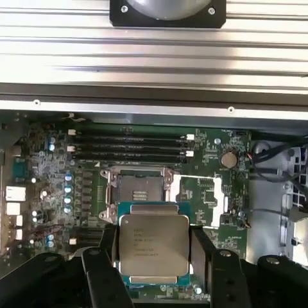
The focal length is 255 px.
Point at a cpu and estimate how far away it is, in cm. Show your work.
Pixel: (154, 249)
Edges: (153, 203), (153, 284)
Apparent span = 284 − 203 = 81 px
Physical span ≈ 5.0 cm
Depth = focal length × physical span ÷ apparent span = 255 × 5.0 ÷ 81 = 15.7 cm
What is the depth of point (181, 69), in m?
0.180
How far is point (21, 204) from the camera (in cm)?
30.7
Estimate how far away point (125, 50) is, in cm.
17.9
